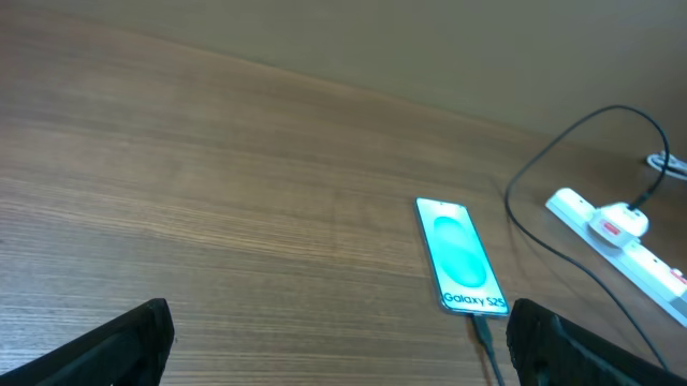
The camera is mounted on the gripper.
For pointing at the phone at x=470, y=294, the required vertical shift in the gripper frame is down.
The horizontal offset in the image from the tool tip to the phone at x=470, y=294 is 0.121 m to the right.
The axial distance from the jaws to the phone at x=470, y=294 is 0.185 m.
